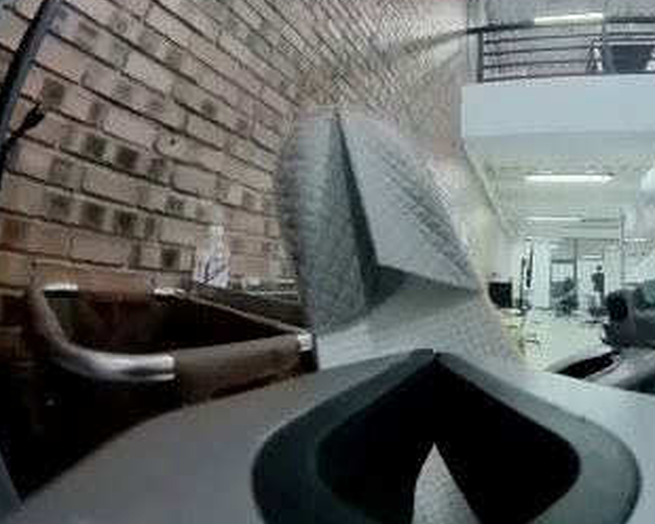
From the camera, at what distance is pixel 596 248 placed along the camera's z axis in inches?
157.69

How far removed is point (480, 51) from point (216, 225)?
338.6cm

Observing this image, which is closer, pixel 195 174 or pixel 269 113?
pixel 195 174

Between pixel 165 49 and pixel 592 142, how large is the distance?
332.2 cm

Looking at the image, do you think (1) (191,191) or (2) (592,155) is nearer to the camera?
(1) (191,191)

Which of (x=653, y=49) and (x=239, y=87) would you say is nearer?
(x=239, y=87)

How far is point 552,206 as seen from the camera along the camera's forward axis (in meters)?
4.145

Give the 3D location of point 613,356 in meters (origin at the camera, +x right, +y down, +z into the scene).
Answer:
(0.169, 0.069, 0.146)

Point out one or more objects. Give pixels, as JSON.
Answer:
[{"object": "slipper", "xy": [372, 246]}]

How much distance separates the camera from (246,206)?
88.9cm

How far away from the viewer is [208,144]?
2.505 feet

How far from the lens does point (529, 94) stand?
227.5 cm

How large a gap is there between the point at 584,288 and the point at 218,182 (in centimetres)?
553.2

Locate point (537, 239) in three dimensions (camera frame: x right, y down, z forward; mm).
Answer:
(3433, -273, 4518)

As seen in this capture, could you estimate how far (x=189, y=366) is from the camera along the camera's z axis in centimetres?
29.3

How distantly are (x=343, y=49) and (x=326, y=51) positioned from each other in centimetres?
12.2

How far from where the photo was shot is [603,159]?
249.3 cm

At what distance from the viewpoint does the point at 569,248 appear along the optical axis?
4259 millimetres
